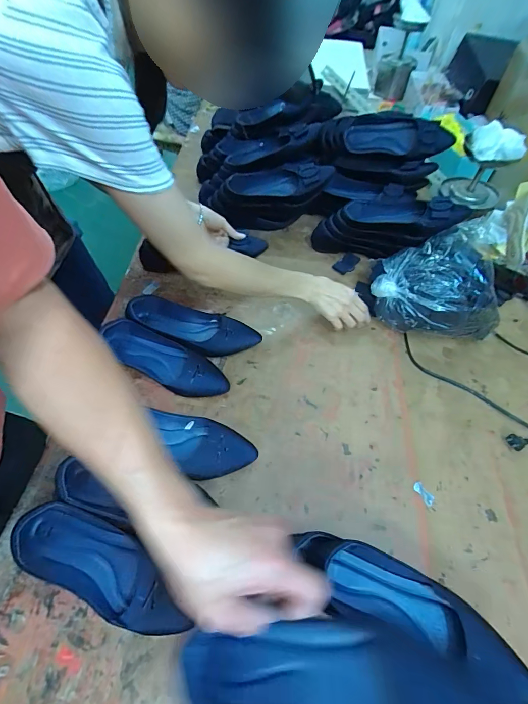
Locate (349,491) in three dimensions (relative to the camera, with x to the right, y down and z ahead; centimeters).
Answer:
(13.5, 22.0, 54.1)

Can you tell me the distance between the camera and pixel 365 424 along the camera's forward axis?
60.4 centimetres

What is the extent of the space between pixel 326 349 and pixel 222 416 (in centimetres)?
24.9

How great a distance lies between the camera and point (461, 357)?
0.721 metres

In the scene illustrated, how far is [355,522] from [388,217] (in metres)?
0.641

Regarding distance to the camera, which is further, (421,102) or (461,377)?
(421,102)

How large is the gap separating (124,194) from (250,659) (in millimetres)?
518

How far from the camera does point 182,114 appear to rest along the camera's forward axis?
152.8 cm

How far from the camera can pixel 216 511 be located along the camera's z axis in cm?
30.1

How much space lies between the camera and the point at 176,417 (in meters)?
0.571

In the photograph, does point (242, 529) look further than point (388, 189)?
No

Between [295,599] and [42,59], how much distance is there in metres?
0.556

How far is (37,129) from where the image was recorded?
39.2 centimetres

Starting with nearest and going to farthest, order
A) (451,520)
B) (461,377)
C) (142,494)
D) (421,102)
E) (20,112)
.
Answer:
(142,494) → (20,112) → (451,520) → (461,377) → (421,102)

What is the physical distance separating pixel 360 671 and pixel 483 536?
35.9cm

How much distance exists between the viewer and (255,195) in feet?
2.711

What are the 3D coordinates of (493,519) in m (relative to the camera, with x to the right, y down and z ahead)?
(0.361, 0.263, 0.540)

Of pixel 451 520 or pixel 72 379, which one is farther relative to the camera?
pixel 451 520

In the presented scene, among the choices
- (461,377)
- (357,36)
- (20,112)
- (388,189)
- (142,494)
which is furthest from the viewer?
(357,36)

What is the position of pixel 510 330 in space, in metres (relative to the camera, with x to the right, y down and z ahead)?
(0.550, -0.049, 0.767)

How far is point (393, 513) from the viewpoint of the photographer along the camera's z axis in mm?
524

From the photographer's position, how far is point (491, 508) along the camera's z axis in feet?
1.802

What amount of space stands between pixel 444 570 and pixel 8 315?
620mm
